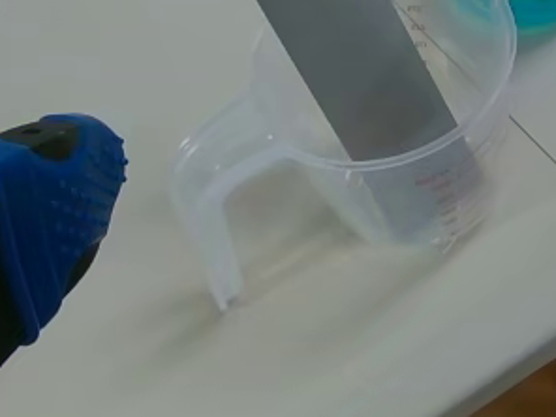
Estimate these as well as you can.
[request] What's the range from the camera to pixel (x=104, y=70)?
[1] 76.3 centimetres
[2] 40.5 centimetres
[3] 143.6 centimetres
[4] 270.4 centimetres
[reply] 2
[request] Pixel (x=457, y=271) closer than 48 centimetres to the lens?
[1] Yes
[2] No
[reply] 1
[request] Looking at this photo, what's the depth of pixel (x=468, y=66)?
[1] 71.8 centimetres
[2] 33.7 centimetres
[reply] 2
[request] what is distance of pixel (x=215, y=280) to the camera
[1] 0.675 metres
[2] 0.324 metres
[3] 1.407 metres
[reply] 2
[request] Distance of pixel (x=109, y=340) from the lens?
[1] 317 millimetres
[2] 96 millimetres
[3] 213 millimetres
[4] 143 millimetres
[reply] 1
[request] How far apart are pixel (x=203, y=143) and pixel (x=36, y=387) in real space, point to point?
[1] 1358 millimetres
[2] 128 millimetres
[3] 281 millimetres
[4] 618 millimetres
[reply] 2
